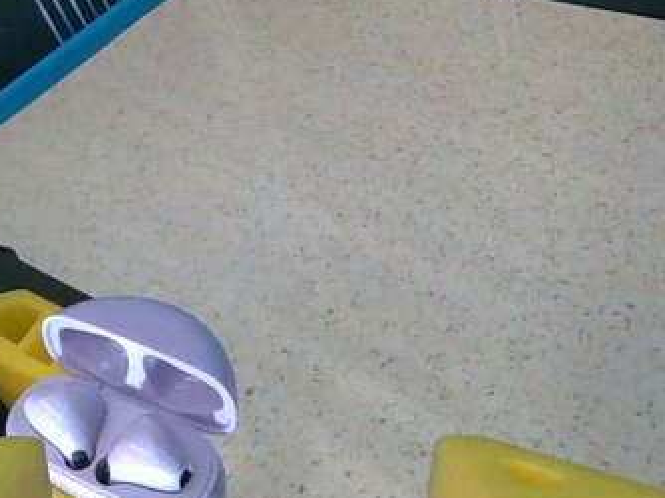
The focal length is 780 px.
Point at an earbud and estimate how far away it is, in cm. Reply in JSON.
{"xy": [146, 457], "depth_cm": 15.0}
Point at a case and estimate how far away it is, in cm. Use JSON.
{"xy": [154, 361], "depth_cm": 16.2}
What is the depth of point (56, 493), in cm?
16.1
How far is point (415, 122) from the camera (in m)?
0.60
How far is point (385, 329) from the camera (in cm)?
47.2
